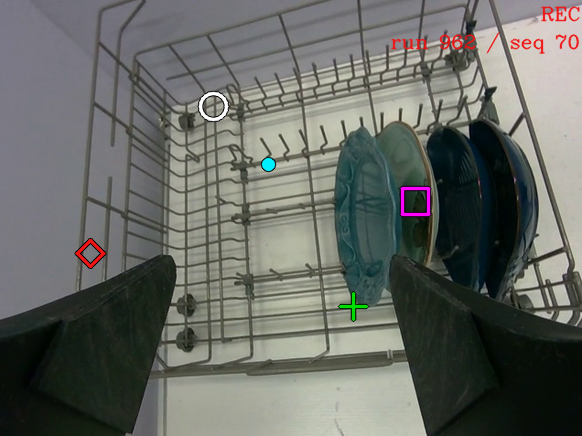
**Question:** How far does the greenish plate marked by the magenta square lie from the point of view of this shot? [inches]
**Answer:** 14.9 in

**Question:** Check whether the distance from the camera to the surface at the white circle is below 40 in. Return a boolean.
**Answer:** true

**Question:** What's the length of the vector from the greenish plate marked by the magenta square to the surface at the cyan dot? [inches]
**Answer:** 10.9 in

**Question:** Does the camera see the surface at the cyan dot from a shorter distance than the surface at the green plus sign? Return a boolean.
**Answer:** false

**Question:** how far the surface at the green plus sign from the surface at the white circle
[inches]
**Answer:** 16.5 in

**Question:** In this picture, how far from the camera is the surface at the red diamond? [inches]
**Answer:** 19.6 in

